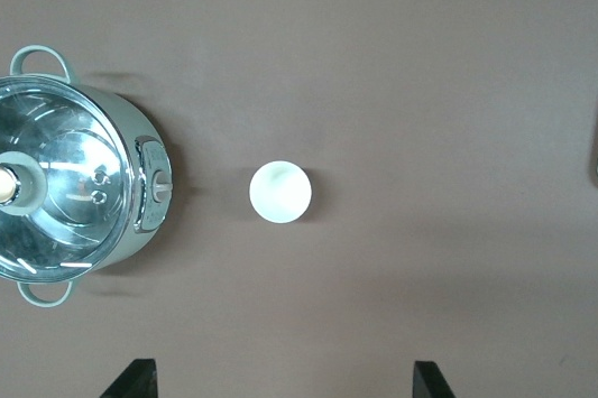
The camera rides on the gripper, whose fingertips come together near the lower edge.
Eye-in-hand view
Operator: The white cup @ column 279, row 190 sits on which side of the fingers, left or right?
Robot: Pretty sure it's left.
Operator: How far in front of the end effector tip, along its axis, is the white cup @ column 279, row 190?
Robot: 15.6 in from the fingertips.
